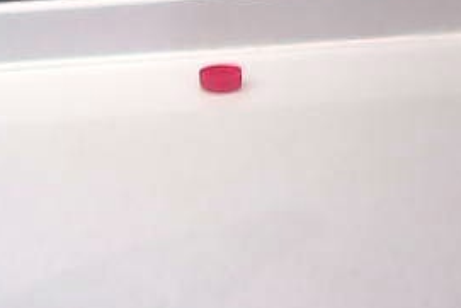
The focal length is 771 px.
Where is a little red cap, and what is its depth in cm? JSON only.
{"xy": [218, 77], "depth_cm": 59.3}
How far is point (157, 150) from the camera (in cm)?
50.6
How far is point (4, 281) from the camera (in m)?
0.38
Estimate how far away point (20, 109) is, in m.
0.60
